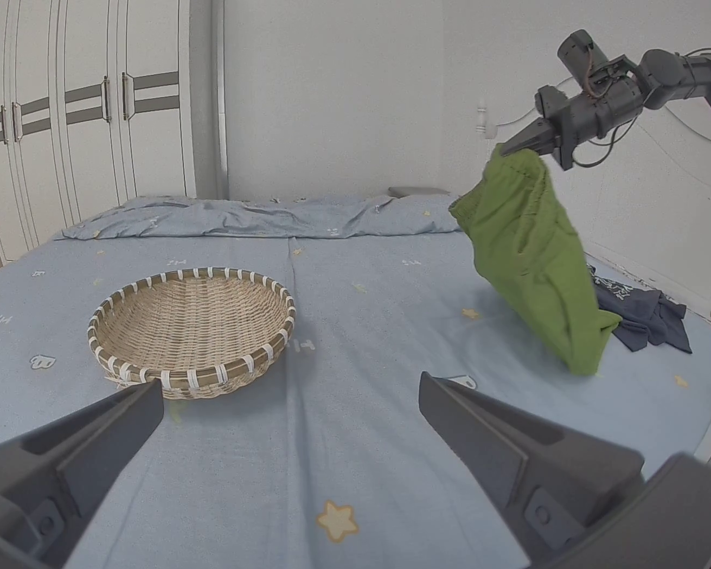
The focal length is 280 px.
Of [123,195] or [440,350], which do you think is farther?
[123,195]

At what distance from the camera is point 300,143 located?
1680mm

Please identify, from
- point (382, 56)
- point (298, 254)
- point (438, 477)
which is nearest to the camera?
point (438, 477)

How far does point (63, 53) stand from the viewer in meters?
0.615

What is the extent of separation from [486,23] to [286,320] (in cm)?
186.2

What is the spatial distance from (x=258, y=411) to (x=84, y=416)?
27.7 centimetres

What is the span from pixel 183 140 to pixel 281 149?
2.385ft

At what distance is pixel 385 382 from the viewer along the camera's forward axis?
37.3cm

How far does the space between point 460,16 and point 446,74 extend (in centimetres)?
41.3

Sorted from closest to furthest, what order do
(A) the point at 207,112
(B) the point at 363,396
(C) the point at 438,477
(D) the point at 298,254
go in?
(C) the point at 438,477 → (B) the point at 363,396 → (D) the point at 298,254 → (A) the point at 207,112

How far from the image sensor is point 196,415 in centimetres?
27.4

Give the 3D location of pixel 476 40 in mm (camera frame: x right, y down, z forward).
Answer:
(793, -1358, 1256)

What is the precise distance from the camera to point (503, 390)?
0.369 m

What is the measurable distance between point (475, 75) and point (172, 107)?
5.526 feet

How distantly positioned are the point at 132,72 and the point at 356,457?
1.654 m

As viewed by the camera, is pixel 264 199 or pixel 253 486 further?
pixel 264 199

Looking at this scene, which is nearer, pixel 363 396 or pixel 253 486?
pixel 253 486

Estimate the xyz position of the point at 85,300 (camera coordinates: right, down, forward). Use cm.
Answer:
(-53.9, 5.4, 40.9)

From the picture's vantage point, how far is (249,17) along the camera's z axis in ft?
3.966

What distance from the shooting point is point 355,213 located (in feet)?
3.148

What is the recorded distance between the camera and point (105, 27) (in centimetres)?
64.9

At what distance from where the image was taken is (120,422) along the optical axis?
2.17 inches

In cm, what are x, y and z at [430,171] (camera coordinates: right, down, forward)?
(58.7, -81.8, 200.7)
